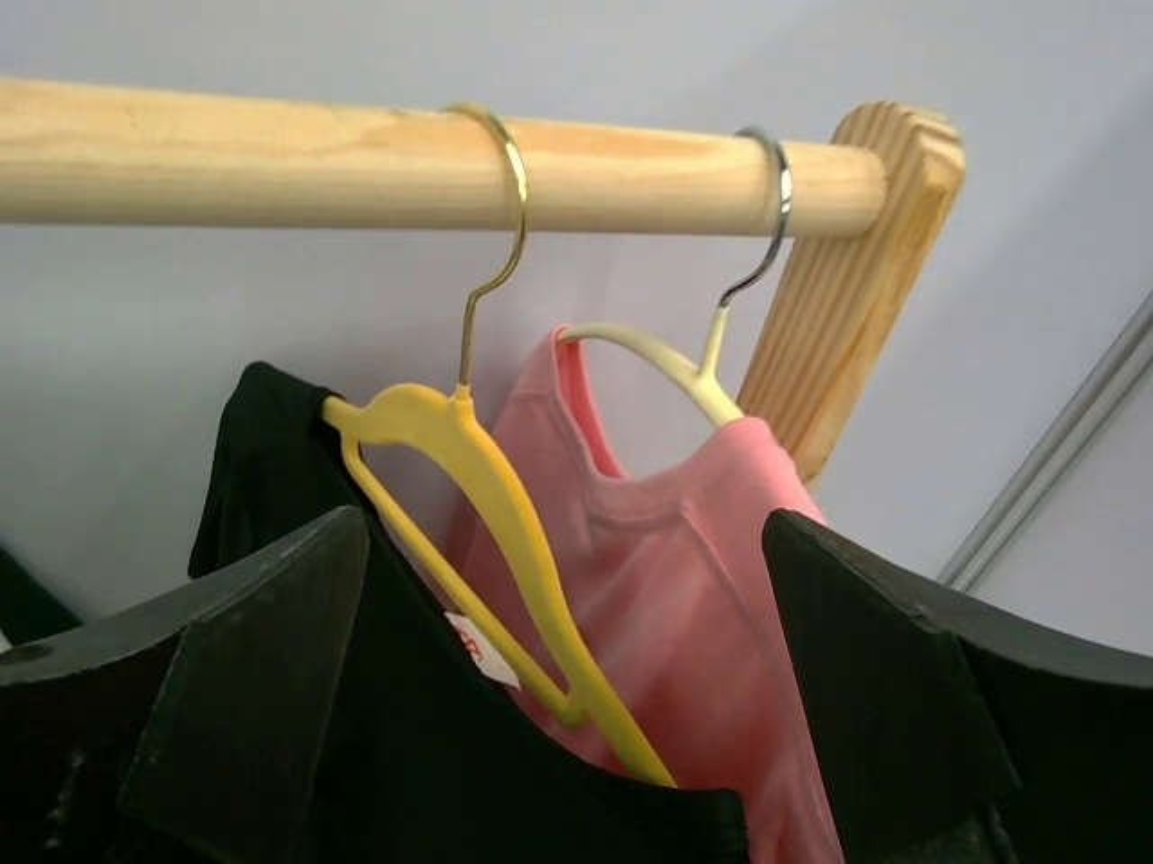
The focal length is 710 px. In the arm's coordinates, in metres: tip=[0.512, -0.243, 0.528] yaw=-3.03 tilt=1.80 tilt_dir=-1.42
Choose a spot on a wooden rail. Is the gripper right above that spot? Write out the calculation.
Wooden rail: pixel (359, 162)
Where the gripper would land: (515, 751)
Offset right in the image ≈ -0.058 m
Offset up in the image ≈ 0.055 m
Image right, in the arm's axes = (cos(yaw), sin(yaw)) = (cos(-3.03), sin(-3.03)) = (-0.994, -0.111)
Image up, in the arm's axes = (-sin(yaw), cos(yaw)) = (0.111, -0.994)
Move = offset right · image right + offset up · image up = -0.058 · (-0.994, -0.111) + 0.055 · (0.111, -0.994) = (0.064, -0.048) m
Target = tip + move = (0.512, -0.243) + (0.064, -0.048) = (0.576, -0.291) m
Distance to move = √(0.064² + (-0.048)²) = 0.080 m
Lined up (within 0.02 m)? 0.080 ≥ 0.02, so no
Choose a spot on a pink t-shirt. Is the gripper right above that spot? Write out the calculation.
Pink t-shirt: pixel (703, 558)
Where the gripper would land: (515, 751)
Offset right in the image ≈ 0.051 m
Offset up in the image ≈ 0.049 m
Image right, in the arm's axes = (cos(yaw), sin(yaw)) = (cos(-3.03), sin(-3.03)) = (-0.994, -0.111)
Image up, in the arm's axes = (-sin(yaw), cos(yaw)) = (0.111, -0.994)
Move = offset right · image right + offset up · image up = 0.051 · (-0.994, -0.111) + 0.049 · (0.111, -0.994) = (-0.045, -0.054) m
Target = tip + move = (0.512, -0.243) + (-0.045, -0.054) = (0.467, -0.297) m
Distance to move = √((-0.045)² + (-0.054)²) = 0.070 m
Lined up (within 0.02 m)? 0.070 ≥ 0.02, so no
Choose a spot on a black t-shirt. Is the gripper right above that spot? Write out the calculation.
Black t-shirt: pixel (262, 441)
Where the gripper would land: (515, 751)
Offset right in the image ≈ -0.136 m
Offset up in the image ≈ 0.171 m
Image right, in the arm's axes = (cos(yaw), sin(yaw)) = (cos(-3.03), sin(-3.03)) = (-0.994, -0.111)
Image up, in the arm's axes = (-sin(yaw), cos(yaw)) = (0.111, -0.994)
Move = offset right · image right + offset up · image up = -0.136 · (-0.994, -0.111) + 0.171 · (0.111, -0.994) = (0.154, -0.155) m
Target = tip + move = (0.512, -0.243) + (0.154, -0.155) = (0.666, -0.398) m
Distance to move = √(0.154² + (-0.155)²) = 0.218 m
Lined up (within 0.02 m)? 0.218 ≥ 0.02, so no
